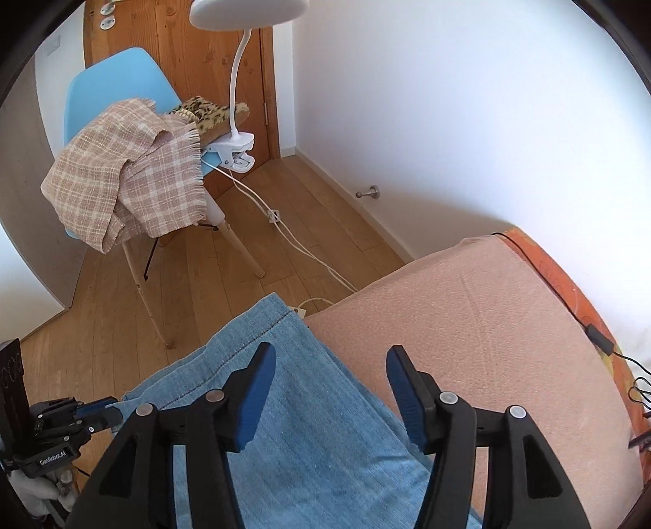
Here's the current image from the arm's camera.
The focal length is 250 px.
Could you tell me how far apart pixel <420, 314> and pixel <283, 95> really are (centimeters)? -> Just about 129.2 cm.
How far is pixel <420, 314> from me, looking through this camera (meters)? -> Looks like 0.253 m.
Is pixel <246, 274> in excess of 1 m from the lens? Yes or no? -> No.
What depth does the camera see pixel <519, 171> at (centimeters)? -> Estimated at 33.7 cm.
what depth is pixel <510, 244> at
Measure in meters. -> 0.330 m, roughly.
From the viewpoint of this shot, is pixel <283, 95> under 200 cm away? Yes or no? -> Yes.
